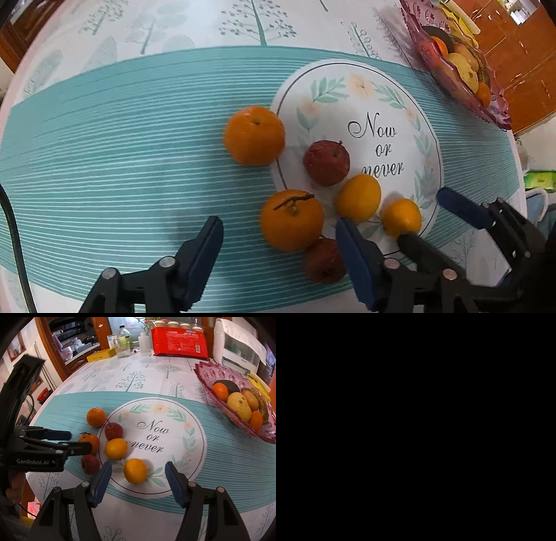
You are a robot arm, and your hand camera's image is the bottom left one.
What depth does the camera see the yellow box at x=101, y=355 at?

About 18.9 in.

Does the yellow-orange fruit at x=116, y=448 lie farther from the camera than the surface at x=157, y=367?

Nope.

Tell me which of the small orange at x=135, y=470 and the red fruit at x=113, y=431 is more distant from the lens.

The red fruit.

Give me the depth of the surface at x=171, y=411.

About 8.1 in.

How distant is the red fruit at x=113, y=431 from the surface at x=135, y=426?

About 1.8 in.

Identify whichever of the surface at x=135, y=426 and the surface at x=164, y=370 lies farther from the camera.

The surface at x=164, y=370.

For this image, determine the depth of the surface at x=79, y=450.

About 4.7 in.

